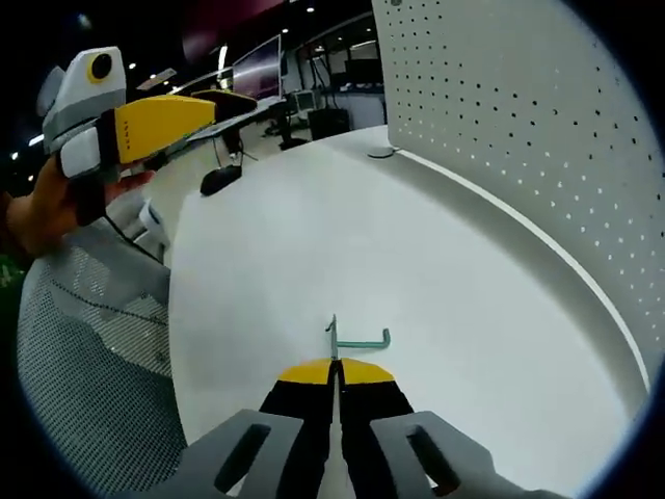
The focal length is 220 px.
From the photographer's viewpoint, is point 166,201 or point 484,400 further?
point 166,201

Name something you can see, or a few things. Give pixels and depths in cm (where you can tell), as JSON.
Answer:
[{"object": "hook", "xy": [361, 344], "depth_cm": 14.3}, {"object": "plate", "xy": [520, 135]}]

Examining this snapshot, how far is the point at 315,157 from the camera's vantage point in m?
0.41

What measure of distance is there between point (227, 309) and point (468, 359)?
205 mm

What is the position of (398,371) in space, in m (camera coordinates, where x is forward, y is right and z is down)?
(0.129, 0.042, 0.077)

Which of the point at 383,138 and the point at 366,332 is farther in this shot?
the point at 383,138

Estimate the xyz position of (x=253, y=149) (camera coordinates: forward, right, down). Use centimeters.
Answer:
(337.7, -148.3, -192.6)

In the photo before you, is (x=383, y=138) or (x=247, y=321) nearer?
(x=247, y=321)

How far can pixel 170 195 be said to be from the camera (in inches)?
95.24

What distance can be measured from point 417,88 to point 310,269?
0.31 meters

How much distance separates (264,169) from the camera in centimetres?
40.7

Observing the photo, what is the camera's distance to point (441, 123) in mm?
253

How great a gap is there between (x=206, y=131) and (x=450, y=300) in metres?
0.77

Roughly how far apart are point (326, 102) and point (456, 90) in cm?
272.7

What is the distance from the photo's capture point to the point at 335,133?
2219 millimetres

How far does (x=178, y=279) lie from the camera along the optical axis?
22.1cm

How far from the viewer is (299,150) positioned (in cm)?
46.4

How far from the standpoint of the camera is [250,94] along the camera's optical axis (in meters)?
0.59
